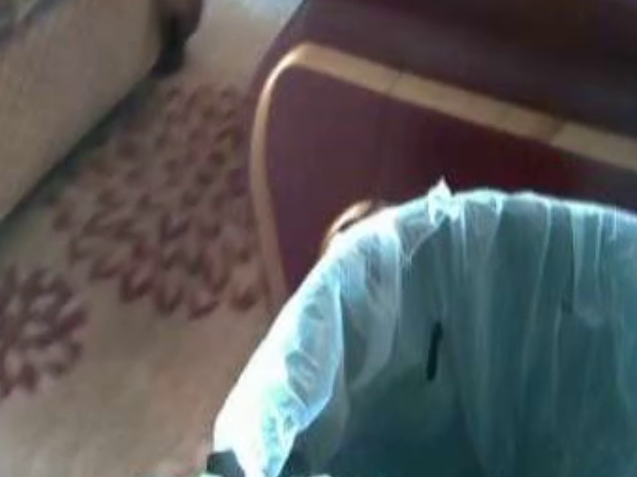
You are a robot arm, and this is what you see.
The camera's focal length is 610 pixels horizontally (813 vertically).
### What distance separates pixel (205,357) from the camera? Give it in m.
0.836

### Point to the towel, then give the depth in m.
Can't see any towel

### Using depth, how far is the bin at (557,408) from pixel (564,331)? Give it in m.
0.030

